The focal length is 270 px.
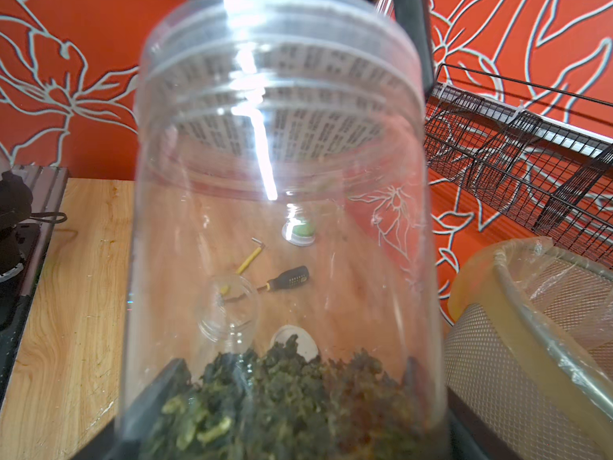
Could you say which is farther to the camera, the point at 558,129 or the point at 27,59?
the point at 27,59

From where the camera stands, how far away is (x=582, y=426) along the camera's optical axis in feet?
0.518

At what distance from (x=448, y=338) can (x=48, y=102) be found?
2.648ft

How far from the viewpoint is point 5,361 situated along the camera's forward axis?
29.9 cm

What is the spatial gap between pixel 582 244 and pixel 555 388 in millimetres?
416

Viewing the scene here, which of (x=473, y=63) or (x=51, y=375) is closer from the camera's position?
(x=51, y=375)

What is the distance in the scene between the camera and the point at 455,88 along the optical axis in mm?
580

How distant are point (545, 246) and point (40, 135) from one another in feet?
2.935

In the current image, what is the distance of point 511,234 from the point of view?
530 mm

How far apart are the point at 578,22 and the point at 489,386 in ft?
1.800

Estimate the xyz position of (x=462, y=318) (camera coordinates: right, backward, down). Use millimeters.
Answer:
(160, -284, 84)

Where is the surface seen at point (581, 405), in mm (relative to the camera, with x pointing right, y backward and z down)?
(150, -155, 89)

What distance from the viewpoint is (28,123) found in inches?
20.73

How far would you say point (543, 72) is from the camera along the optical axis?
1.551ft

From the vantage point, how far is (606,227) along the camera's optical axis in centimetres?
42.8

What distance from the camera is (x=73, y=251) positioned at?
0.436 metres

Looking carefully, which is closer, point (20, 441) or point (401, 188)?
point (401, 188)
